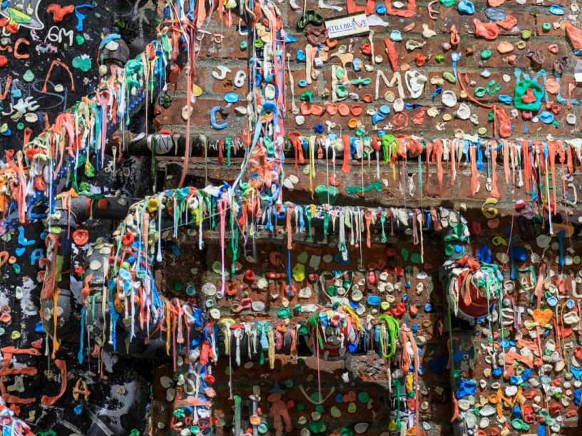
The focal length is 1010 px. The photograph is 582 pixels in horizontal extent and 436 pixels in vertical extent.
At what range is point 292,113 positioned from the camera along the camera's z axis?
3338mm

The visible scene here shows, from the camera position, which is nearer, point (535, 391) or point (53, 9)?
point (535, 391)

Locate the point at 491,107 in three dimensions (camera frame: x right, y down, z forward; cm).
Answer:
(67, -37, 341)

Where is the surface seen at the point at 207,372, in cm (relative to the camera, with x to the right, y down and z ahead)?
(-24, 44, 285)

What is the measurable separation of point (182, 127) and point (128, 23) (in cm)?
68

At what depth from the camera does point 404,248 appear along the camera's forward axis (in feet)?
10.6

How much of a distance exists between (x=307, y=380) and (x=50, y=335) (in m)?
0.88

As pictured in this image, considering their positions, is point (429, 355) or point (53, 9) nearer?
point (429, 355)

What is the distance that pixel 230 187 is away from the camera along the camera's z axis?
9.57 ft

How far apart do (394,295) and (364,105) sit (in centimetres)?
64

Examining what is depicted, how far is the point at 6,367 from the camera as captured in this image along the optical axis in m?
3.32

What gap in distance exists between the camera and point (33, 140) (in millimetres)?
2900

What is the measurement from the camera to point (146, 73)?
9.58ft

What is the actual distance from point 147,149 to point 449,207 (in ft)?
3.32

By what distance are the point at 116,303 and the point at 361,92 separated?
3.69ft

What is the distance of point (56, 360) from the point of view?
10.9 ft

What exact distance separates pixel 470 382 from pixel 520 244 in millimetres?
523

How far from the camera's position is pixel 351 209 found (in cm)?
307

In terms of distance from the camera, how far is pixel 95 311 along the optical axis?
9.49ft

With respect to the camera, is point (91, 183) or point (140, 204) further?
point (91, 183)

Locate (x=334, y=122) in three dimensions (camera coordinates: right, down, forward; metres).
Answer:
(0.14, -0.31, 3.33)
